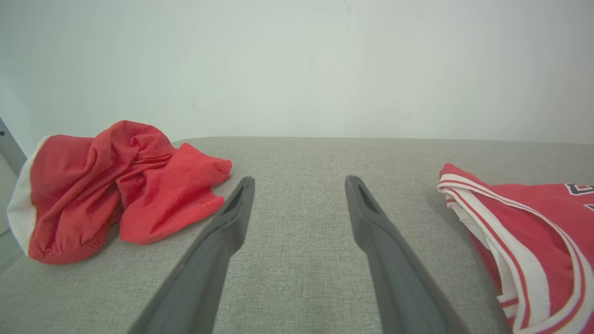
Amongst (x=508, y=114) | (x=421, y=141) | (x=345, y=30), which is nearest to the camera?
(x=421, y=141)

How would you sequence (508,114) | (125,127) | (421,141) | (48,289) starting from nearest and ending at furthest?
(48,289) → (125,127) → (421,141) → (508,114)

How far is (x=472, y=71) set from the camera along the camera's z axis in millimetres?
548

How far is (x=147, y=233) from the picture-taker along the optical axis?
0.736 ft

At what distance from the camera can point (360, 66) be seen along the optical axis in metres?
0.557

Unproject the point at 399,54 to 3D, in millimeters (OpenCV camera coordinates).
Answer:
(252, -297, 540)

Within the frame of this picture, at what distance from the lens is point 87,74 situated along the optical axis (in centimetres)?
58.9

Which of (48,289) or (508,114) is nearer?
(48,289)

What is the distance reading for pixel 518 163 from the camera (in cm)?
36.5

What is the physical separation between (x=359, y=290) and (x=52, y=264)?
311mm

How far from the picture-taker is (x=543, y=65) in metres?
0.528

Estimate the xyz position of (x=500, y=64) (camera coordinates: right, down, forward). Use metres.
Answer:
(0.509, -0.281, 0.536)

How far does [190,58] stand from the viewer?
562mm

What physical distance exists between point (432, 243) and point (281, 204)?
16.9 centimetres

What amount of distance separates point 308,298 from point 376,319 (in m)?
0.055

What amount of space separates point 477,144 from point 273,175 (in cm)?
40.8

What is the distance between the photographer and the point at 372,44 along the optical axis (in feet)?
1.744

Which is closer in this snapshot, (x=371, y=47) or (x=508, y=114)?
(x=371, y=47)

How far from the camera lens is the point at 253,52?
1.808 ft

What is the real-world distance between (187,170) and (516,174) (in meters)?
0.472

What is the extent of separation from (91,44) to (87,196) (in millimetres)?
582

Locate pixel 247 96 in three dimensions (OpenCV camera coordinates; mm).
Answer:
(-130, -215, 602)

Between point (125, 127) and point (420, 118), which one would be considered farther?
point (420, 118)
